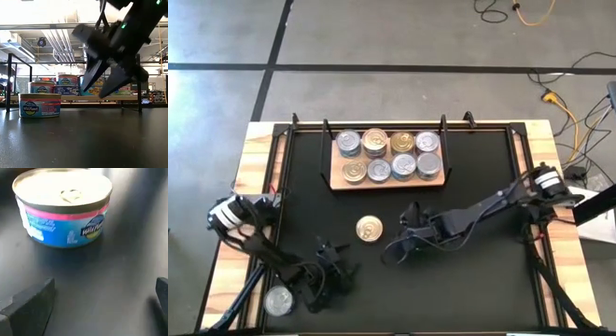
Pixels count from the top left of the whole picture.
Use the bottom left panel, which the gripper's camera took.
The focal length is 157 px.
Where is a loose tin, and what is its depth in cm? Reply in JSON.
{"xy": [63, 207], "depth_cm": 10.9}
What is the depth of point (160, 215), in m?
0.201
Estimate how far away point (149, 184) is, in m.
0.270
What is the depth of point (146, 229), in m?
0.177
